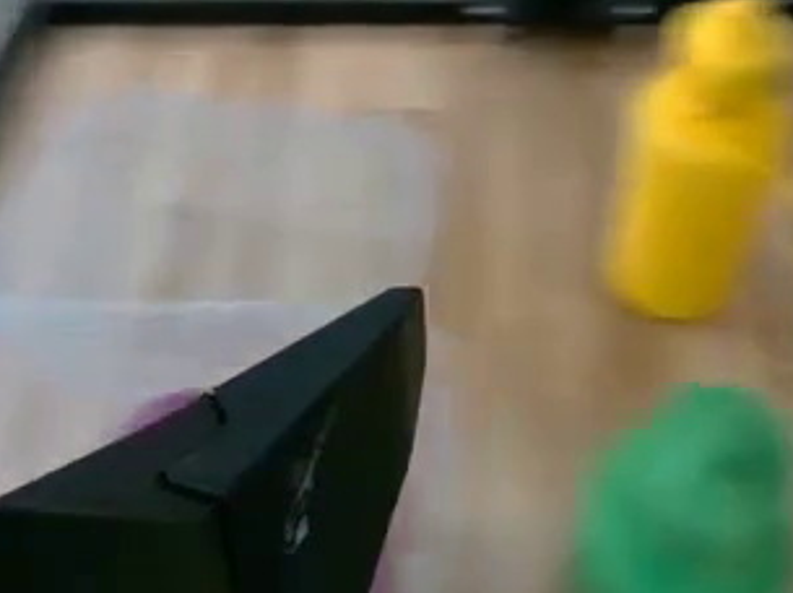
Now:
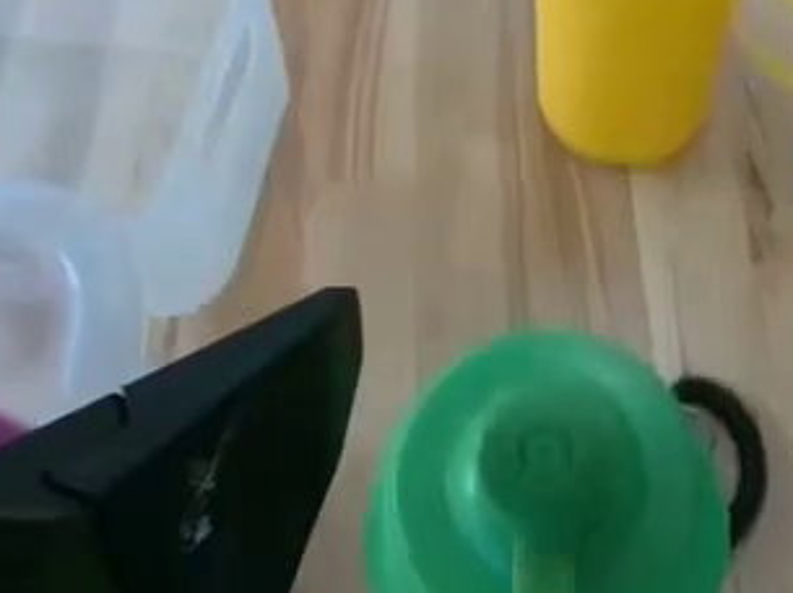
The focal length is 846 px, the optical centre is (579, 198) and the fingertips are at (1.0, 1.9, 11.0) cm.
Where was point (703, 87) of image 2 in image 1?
[736, 266]
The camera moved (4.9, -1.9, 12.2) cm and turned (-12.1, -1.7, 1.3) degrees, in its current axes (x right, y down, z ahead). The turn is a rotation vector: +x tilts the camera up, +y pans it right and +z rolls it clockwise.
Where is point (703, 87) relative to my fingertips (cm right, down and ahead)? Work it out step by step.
In image 1: (736, 266)
Lens distortion: small
With the camera's turn undone = (736, 266) rotated by (12.1, 1.7, -1.3) degrees = (763, 82)
Shift in x = 763 - 703 = 60 px
Pixels from centre = 763 - 579 = 184 px
Depth = (focal length * move right - pixels from centre * move ahead) / shift = (846 * 4.9 - 184 * 12.2) / 60 = (4145.4 - 2244.8) / 60 = 1900.6 / 60 = 31.7 cm
Right of the camera = (x - centre x) * depth / focal length = (703 - 579) * 31.7 / 846 = 4.6 cm
Down from the camera = (y - centre y) * depth / focal length = (87 - 198) * 31.7 / 846 = -4.2 cm
From the fingertips = (right, down, depth) - fingertips = (4.6, -4.2, 31.7) - (1.0, 1.9, 11.0) = (3.6, -6.1, 20.7) cm
If I closed now, would that point be between the fingertips? no
